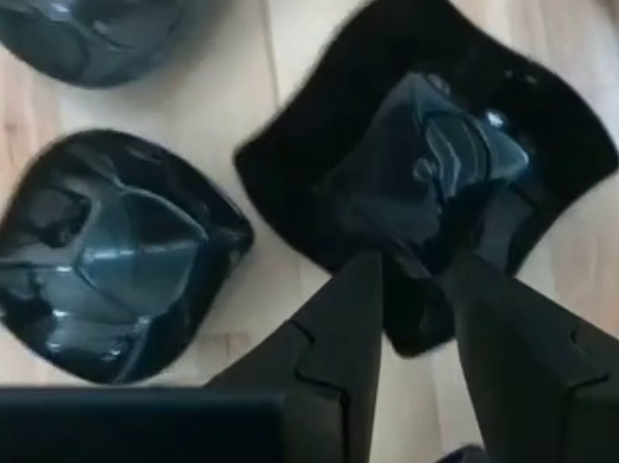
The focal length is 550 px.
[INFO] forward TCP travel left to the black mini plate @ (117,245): 3.1 inches
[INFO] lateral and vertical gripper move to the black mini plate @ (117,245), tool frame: 3.9 inches to the left and 1.4 inches down
